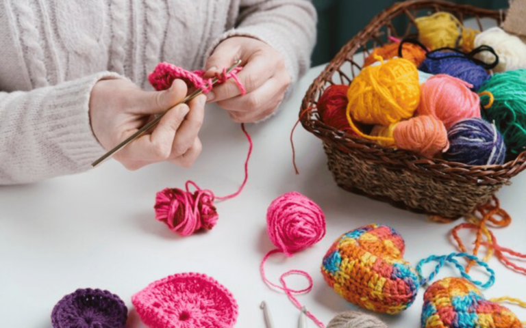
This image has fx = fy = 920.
Query: How far does the pink yarn ball @ 294,223 lie from the point of view of this shot, in millimeters? Reply in plain English.
Result: Maybe 1005 millimeters.
Query: Give the 3D distance separating the blue yarn ball @ 455,67 and the yellow yarn ball @ 383,94. (Unit: millimeters) Reply in plain English.
Result: It's about 136 millimeters.
Query: What's the depth to the pink crochet piece @ 189,78, in millimeters? Reply in plain English.
Result: About 1006 millimeters from the camera.
Query: Guess how far the yellow yarn ball @ 383,94 is from the lens. (Unit: millimeters) Reply in plain English.
Result: The yellow yarn ball @ 383,94 sits about 1065 millimeters away.
